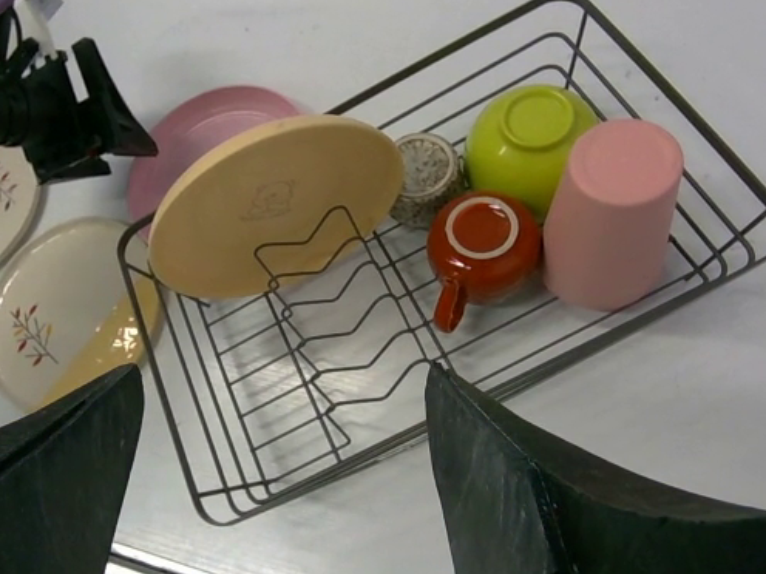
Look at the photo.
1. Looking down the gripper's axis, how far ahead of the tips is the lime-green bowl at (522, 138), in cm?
30.4cm
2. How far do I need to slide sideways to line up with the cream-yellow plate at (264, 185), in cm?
left: 2.2cm
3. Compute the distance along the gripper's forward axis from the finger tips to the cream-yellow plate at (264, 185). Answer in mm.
239mm
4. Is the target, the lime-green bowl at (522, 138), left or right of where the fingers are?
right
